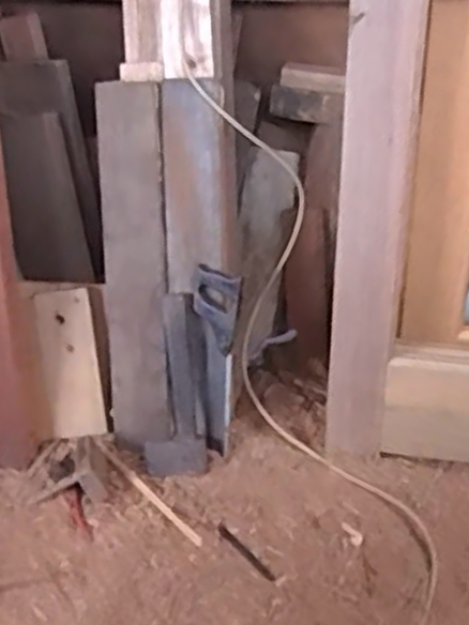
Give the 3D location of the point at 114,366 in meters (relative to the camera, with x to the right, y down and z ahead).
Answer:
(-0.222, 0.097, 1.478)

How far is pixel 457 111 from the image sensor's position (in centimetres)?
120.6

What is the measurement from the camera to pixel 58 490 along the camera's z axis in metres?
1.449

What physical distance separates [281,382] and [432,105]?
641 mm

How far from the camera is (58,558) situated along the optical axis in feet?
4.431

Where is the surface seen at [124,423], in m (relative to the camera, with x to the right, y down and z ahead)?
(-0.199, 0.197, 1.462)

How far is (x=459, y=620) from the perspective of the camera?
1229mm

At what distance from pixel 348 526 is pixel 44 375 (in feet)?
2.028

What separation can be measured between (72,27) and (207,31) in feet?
1.115

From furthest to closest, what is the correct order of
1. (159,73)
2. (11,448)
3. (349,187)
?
(11,448)
(159,73)
(349,187)

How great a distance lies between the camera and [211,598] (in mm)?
1271

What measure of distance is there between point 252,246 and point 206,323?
29.3cm

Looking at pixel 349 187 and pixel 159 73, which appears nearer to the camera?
pixel 349 187

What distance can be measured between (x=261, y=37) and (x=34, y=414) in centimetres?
85.9

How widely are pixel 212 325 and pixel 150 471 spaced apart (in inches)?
10.97

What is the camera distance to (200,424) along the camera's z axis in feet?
4.811

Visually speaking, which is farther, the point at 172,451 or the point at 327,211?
the point at 327,211

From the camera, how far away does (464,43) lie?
111.9 cm

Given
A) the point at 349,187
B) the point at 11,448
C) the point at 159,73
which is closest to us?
the point at 349,187

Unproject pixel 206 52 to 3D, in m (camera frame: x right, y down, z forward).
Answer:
(-0.050, -0.452, 1.331)

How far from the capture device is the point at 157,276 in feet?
4.614

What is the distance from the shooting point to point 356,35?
3.489 ft
